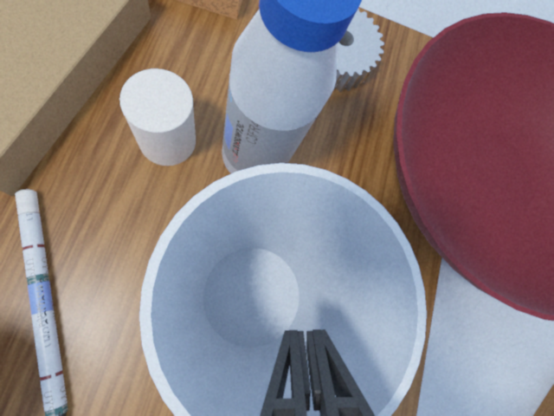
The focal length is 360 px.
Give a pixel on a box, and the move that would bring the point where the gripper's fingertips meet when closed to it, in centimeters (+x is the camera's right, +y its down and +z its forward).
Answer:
[54, 70], offset (-12.9, -11.8, 7.3)

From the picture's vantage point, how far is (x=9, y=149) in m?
0.18

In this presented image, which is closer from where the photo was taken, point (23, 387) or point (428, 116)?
point (23, 387)

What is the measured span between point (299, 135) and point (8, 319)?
182 millimetres

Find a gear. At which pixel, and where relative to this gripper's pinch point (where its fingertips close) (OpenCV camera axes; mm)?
(357, 52), offset (46, -151, 125)

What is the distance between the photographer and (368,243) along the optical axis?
138mm

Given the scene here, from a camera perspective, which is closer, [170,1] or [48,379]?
[48,379]

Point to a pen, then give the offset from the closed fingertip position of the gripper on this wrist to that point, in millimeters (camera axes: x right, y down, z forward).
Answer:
(41, 305), offset (-133, 7, 66)

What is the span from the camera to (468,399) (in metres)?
0.23

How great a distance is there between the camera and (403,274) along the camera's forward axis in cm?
12.5

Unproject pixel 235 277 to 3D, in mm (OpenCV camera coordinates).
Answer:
(-25, 42, 214)

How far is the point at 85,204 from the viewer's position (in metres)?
0.21

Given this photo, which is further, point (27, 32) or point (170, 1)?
point (170, 1)

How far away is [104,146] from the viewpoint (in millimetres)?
220

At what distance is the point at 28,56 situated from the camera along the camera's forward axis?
0.631 ft

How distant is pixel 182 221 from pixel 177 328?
4.8 centimetres

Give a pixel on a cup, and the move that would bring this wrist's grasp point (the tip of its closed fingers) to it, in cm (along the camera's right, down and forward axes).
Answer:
[275, 281], offset (-1.0, 0.0, 9.7)

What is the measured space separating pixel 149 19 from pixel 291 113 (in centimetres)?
16.6

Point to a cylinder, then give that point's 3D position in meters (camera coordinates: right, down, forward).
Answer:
(160, 115), at (-0.058, -0.046, 0.179)

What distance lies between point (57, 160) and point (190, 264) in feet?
0.41

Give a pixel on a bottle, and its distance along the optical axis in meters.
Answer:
[281, 78], 0.126 meters

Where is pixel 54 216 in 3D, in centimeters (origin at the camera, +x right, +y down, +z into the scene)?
(-12.8, 0.5, 20.6)

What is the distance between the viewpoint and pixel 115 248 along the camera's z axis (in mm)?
208
